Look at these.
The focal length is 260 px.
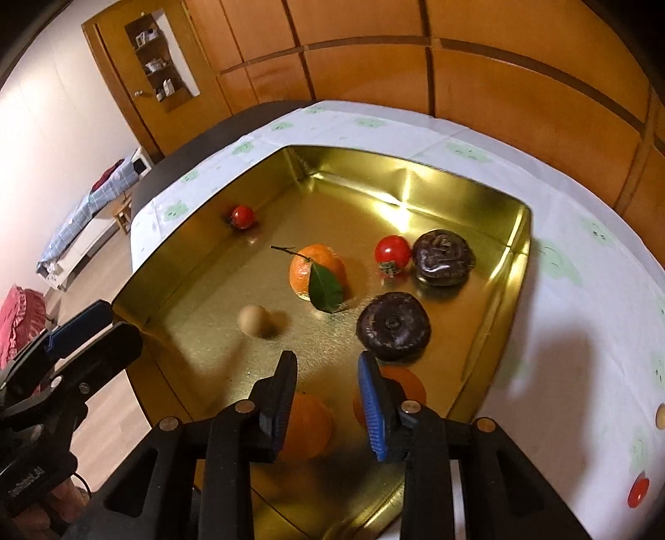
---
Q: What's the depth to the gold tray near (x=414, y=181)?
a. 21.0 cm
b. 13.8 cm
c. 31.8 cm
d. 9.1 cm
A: a.
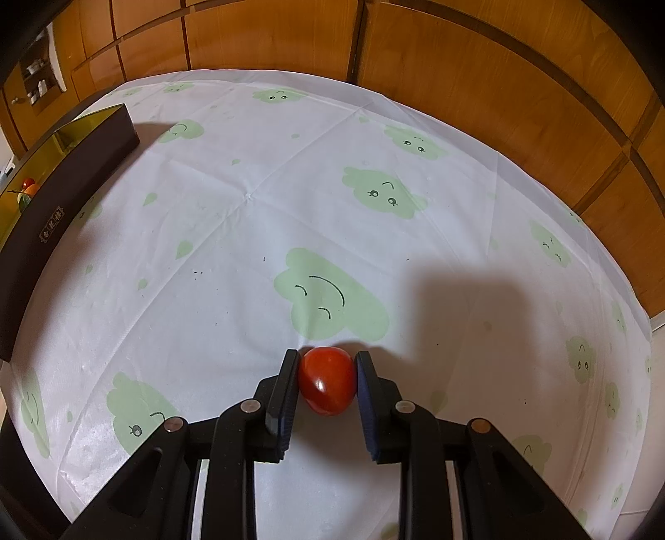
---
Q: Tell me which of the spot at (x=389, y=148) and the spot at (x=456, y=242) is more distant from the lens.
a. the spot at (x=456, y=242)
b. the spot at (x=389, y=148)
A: b.
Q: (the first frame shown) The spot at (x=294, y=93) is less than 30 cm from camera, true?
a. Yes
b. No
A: b.
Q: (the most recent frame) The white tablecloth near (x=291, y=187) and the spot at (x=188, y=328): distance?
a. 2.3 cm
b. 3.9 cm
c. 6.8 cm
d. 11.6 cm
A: d.
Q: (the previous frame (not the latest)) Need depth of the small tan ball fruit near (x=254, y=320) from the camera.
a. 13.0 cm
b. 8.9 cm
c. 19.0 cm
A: c.
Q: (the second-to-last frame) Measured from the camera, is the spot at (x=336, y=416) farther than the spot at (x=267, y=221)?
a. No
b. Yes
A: a.
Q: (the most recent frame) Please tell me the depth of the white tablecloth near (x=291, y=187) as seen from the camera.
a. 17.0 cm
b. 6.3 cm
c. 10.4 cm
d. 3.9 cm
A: a.
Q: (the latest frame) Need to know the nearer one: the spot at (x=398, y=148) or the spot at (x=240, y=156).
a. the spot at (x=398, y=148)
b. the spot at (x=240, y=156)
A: b.
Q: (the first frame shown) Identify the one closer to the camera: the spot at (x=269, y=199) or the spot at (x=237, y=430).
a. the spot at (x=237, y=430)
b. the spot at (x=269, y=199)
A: a.
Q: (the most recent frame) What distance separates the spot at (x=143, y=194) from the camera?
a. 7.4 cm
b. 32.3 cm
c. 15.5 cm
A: c.
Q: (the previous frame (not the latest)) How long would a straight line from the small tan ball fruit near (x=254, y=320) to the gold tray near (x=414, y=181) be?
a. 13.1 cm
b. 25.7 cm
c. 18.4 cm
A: c.
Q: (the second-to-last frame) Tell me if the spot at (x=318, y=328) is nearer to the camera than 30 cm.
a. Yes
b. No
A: a.
